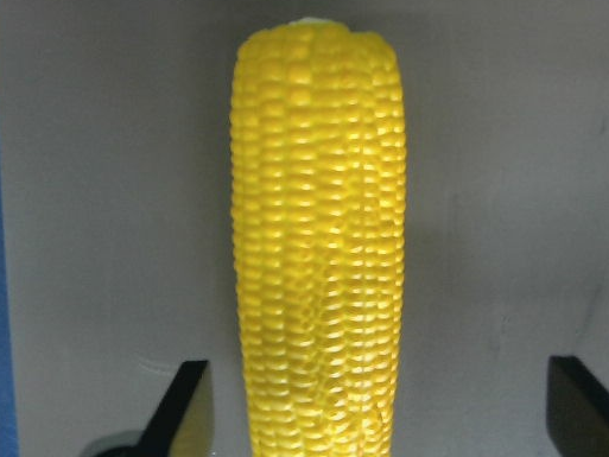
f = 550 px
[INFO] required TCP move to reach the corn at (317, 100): left 0.016 m; up 0.078 m; back 0.010 m
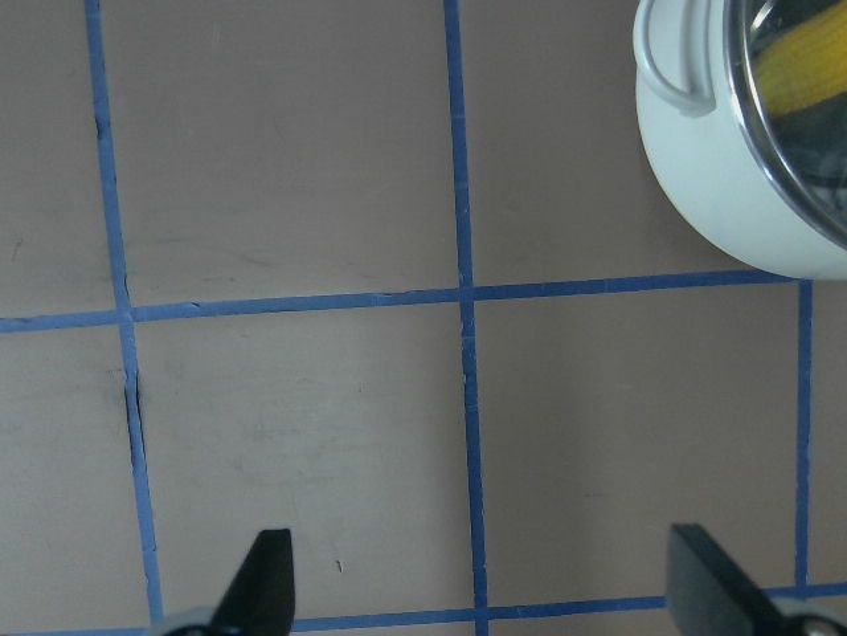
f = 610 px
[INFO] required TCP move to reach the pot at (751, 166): right 0.143 m; up 0.117 m; forward 0.146 m
